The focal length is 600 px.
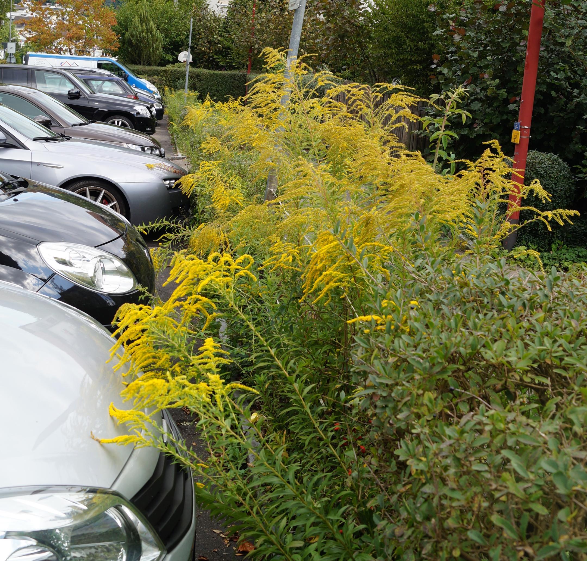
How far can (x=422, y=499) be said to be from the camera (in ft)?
4.82

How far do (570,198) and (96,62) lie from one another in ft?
76.8

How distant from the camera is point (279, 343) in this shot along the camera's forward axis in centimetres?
277

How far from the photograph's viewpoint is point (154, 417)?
2287 mm

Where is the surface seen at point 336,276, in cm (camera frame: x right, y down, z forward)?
(15, -1, 215)

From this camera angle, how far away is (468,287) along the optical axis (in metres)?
2.06

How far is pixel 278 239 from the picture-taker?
2975 mm

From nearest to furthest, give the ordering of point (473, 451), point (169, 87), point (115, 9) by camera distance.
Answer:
point (473, 451) < point (169, 87) < point (115, 9)

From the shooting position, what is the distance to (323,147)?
382cm

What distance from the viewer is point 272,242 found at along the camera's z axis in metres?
3.51

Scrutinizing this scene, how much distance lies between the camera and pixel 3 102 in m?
10.3

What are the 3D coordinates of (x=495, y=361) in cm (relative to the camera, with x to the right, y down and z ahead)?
(53, 21, 159)

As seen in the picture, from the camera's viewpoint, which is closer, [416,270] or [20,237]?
[416,270]

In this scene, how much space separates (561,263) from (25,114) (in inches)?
301

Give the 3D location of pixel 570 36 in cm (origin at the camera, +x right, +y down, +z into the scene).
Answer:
(361, -319, 789)

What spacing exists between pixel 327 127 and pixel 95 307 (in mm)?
1894

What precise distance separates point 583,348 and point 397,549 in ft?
2.52

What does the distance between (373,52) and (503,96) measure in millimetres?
8112

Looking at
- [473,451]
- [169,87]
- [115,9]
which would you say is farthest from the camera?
[115,9]

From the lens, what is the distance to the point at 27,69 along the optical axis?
15.7 metres

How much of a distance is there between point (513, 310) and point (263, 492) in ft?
3.79

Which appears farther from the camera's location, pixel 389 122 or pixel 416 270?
pixel 389 122

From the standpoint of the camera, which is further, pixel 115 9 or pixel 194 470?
pixel 115 9
